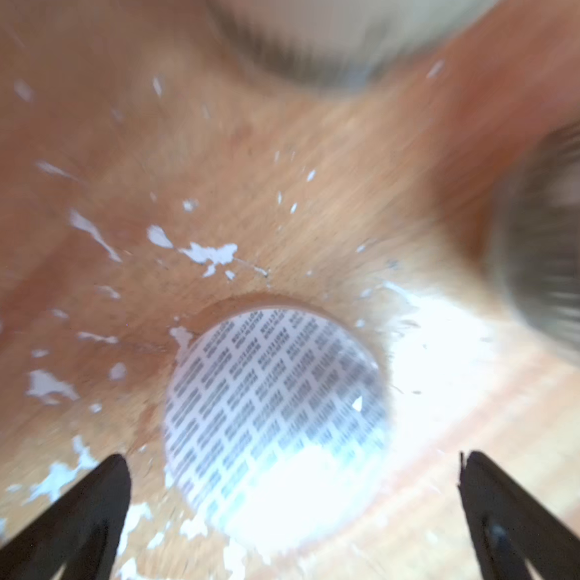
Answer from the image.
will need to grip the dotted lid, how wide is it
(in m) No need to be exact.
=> 0.09 m.
